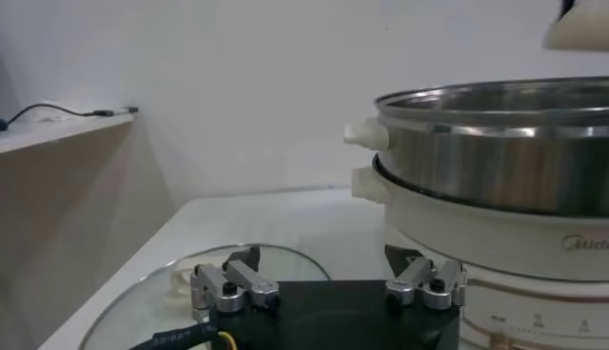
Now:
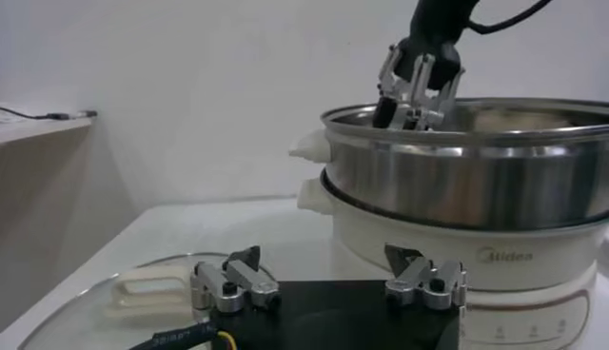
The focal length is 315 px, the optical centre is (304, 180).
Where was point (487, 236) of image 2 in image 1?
[567, 221]
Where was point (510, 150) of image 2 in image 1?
[591, 129]
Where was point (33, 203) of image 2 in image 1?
[83, 197]
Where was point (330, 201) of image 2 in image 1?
[387, 189]
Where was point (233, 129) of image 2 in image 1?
[269, 120]
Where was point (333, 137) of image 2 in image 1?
[389, 122]
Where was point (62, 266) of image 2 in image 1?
[110, 257]
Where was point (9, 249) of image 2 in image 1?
[63, 241]
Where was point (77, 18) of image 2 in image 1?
[118, 17]
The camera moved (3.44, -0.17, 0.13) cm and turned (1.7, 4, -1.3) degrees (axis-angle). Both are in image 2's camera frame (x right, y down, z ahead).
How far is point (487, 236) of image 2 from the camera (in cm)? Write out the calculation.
Same point in image 1: (567, 221)
Lens distortion: small
Corrected for the turn = (567, 221) rotated by (-1.7, -4, 1.3) degrees = (532, 234)
Shift in x = 532 - 487 = 45 px
Pixels from centre = 532 - 304 = 228 px
Depth = (focal length * move right - pixels from centre * move ahead) / shift = (315 * 3.44 - 228 * 0.13) / 45 = (1083.6 - 29.64) / 45 = 1053.96 / 45 = 23.4 cm
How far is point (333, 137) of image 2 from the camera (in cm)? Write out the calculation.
Same point in image 1: (389, 122)
Lens distortion: small
Corrected for the turn = (389, 122) rotated by (-1.7, -4, 1.3) degrees = (367, 134)
Shift in x = 367 - 333 = 34 px
Pixels from centre = 367 - 304 = 63 px
Depth = (focal length * move right - pixels from centre * move ahead) / shift = (315 * 3.44 - 63 * 0.13) / 34 = (1083.6 - 8.19) / 34 = 1075.41 / 34 = 31.6 cm
